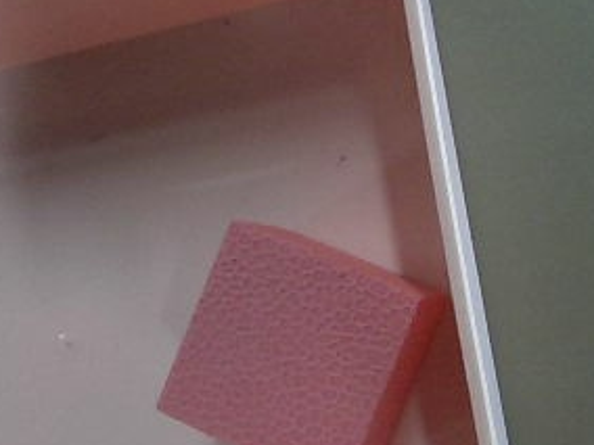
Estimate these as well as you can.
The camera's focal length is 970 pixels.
what is distance between the spot at pixel <281, 320> and the spot at pixel <477, 118>
Answer in cm. Number only.
10.5
Please report the distance between the lens and the spot at pixel <281, 320>. Answer in cm. Number only.
27.9
Find the depth of the spot at pixel <477, 118>. Answer in cm. Number only.
32.8
What's the camera's distance to the spot at pixel <126, 310>? Answer in cm. Number only.
36.0
Who is nearer to the camera, the spot at pixel <546, 120> or the spot at pixel <390, 297>?
spot at pixel <390, 297>
Depth to the spot at pixel <55, 306>, please. Answer in cm. Number only.
36.9
